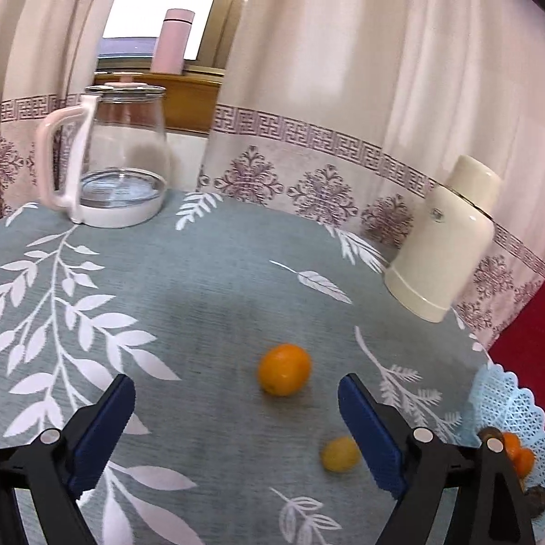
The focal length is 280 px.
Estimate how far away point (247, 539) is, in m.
0.121
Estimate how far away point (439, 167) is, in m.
0.442
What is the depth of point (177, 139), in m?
0.493
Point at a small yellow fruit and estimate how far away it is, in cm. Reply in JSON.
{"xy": [340, 454], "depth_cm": 16.0}
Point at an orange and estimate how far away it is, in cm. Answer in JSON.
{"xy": [284, 370], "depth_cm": 19.6}
